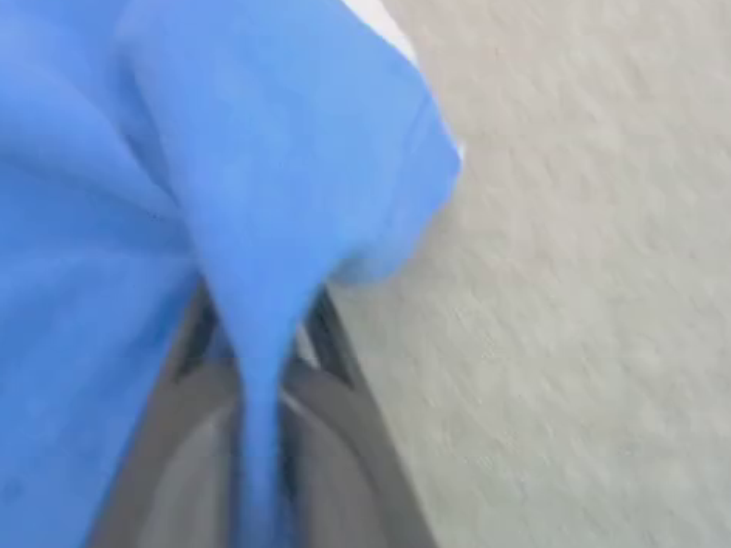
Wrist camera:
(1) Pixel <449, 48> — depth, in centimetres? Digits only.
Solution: 19.1
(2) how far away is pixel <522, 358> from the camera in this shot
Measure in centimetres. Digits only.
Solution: 16.2
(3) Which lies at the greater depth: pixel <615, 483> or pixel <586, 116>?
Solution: pixel <586, 116>
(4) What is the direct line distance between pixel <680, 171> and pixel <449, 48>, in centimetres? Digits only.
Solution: 5.9
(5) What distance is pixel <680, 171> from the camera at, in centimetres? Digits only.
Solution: 17.8
